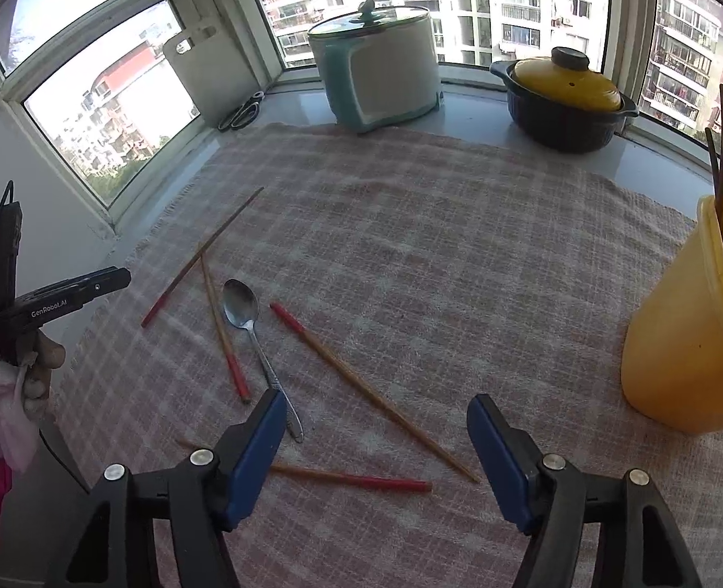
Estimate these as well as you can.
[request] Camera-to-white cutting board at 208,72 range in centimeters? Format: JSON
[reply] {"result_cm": 48.2}
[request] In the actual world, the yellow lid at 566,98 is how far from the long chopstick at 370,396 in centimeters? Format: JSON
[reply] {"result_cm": 36.5}
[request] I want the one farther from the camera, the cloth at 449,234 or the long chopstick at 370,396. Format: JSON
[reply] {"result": "cloth"}
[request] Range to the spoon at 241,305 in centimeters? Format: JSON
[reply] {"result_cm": 29.0}
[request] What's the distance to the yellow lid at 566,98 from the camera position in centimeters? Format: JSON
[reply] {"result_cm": 25.1}
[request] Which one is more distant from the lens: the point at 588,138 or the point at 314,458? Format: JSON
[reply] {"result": "point at 588,138"}
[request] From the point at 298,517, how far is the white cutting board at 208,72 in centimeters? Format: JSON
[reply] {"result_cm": 72.7}
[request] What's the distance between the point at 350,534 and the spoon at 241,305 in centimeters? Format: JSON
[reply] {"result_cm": 22.0}
